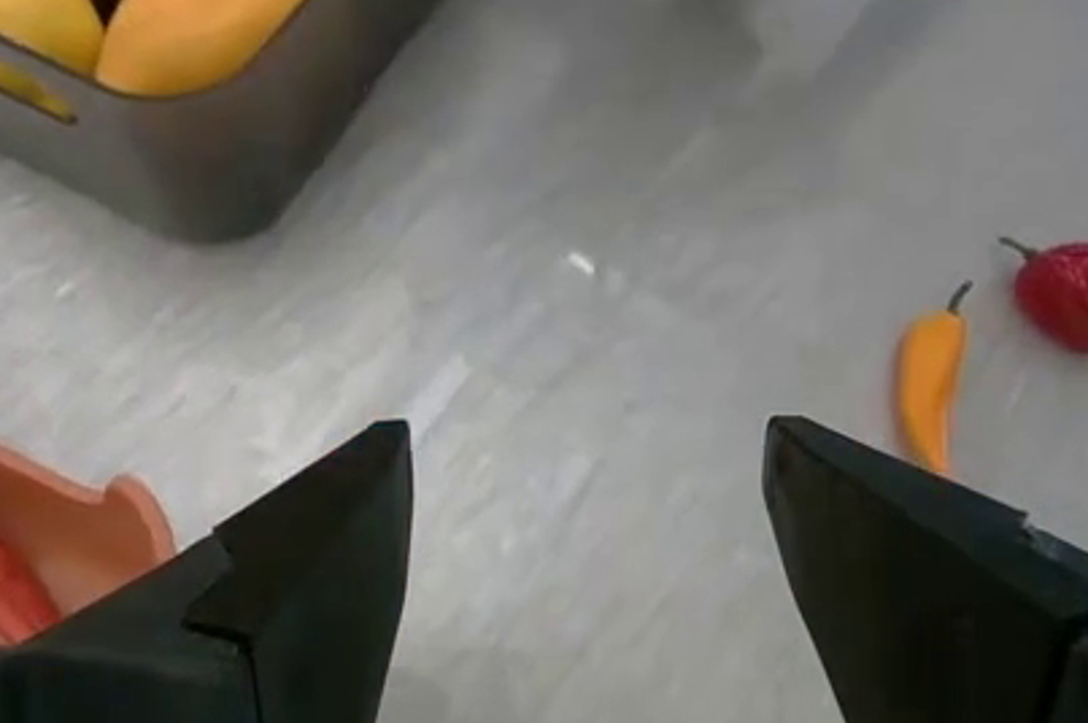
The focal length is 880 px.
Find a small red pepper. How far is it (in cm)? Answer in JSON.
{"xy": [1070, 284], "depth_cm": 27.3}
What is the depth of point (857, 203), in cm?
30.2
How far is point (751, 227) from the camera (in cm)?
29.2
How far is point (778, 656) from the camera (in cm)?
23.4
